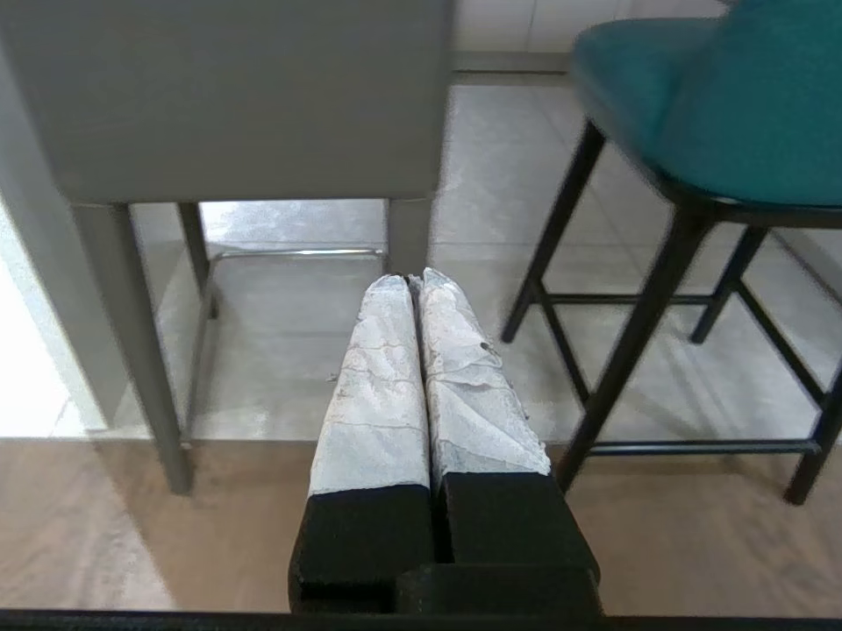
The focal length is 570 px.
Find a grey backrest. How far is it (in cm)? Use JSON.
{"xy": [205, 99], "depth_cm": 48.8}
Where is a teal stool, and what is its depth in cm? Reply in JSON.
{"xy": [755, 103], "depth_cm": 47.9}
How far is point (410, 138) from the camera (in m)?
0.521
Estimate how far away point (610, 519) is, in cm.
89.6
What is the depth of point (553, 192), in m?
1.648
